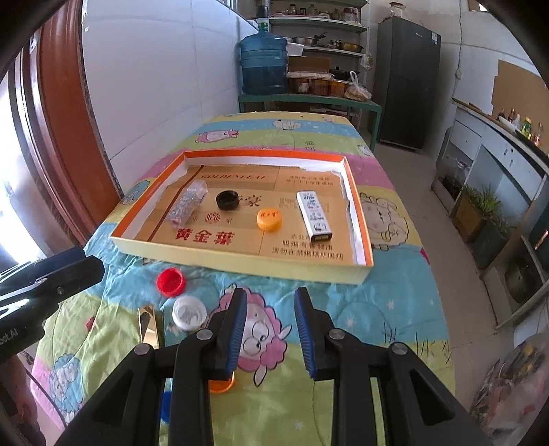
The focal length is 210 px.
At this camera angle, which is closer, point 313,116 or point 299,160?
point 299,160

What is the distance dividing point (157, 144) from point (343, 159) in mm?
420

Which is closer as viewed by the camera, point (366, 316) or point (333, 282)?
point (366, 316)

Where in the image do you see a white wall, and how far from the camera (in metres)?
(154, 85), 0.340 metres

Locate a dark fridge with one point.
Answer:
(408,79)

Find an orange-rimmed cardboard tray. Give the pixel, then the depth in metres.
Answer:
(240, 263), 0.197 metres

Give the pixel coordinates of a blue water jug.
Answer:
[263, 65]

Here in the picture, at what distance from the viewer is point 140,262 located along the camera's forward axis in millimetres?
218

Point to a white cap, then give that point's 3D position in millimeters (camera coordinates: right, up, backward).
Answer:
[188, 312], at (-73, -63, -167)

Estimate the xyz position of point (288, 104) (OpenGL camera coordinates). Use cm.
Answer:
(14.0, 118.1, -156.8)

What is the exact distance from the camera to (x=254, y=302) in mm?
188

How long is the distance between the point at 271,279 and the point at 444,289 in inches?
38.92

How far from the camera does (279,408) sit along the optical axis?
124 millimetres

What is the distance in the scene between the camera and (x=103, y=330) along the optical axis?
158mm

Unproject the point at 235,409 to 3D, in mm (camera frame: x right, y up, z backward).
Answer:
(-28, -132, -123)

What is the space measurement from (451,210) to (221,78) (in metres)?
1.555

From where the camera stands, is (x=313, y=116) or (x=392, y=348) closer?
(x=392, y=348)

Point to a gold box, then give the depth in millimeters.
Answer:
(147,323), 157 millimeters

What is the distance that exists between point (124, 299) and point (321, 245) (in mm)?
234

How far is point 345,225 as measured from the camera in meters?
0.253

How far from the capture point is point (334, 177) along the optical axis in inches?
12.85

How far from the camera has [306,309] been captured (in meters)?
0.095

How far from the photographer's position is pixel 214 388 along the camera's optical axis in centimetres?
12.9
